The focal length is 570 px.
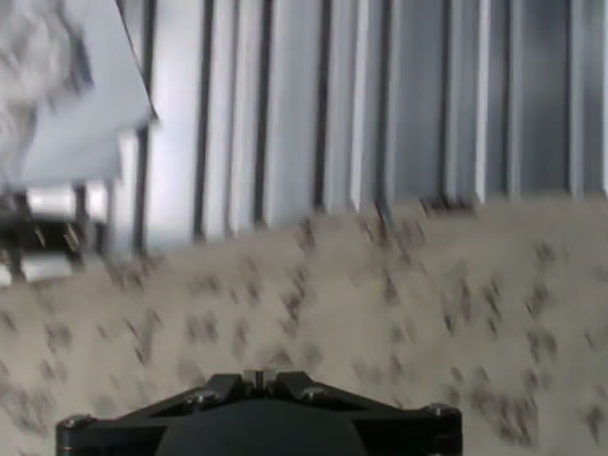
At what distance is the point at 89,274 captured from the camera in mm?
361

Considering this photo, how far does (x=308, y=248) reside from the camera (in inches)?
14.29

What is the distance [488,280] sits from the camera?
361 millimetres

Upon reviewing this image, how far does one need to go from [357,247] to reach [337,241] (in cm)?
1.3

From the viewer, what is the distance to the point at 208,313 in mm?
360

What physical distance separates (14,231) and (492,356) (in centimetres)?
30.2

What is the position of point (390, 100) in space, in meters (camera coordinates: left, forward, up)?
(-0.055, 0.370, 0.082)

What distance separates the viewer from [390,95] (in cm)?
37.0

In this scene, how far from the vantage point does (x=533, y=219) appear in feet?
1.19

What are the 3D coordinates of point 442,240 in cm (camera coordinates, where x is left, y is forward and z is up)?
(-8.6, 36.3, -0.7)

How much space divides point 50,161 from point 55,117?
0.03 metres

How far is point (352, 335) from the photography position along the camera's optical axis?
0.36 meters

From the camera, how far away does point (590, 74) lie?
371 millimetres

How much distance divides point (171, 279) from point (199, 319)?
3.1 centimetres

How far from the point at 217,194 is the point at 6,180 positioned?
0.452ft

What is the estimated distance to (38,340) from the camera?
1.176ft

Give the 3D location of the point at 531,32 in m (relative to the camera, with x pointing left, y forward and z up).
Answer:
(-0.144, 0.373, 0.124)

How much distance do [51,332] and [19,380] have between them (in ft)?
0.12
